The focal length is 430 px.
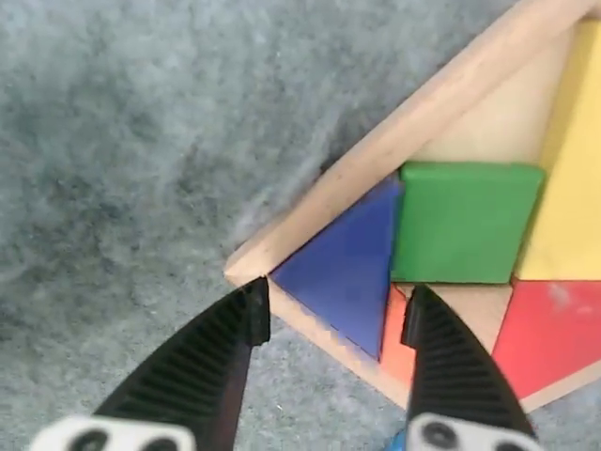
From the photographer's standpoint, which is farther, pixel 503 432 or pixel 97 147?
pixel 97 147

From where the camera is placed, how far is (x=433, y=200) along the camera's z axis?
11.5 cm

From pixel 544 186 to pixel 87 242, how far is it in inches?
5.31

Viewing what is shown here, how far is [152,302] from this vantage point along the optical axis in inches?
5.80

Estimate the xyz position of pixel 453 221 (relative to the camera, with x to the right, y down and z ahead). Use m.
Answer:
(0.043, 0.000, 0.118)

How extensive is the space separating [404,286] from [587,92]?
0.068 meters

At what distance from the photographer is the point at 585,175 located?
4.35 inches

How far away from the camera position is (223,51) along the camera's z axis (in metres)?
0.106

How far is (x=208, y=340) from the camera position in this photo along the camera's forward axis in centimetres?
9.6

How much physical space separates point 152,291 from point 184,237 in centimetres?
2.6

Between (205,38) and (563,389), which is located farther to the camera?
(563,389)

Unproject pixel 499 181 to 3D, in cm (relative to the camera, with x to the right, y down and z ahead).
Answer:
(5.3, -1.0, 11.1)

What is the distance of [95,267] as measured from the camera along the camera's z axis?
14.1 cm

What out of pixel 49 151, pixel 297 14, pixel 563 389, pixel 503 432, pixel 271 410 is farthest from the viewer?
pixel 271 410

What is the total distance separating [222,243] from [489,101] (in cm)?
8.5

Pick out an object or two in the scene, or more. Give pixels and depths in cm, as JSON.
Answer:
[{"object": "blue triangle", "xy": [343, 268], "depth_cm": 12.7}, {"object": "green square", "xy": [465, 220], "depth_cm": 11.7}]

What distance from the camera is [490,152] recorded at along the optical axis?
113 millimetres

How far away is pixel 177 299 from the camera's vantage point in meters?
0.146
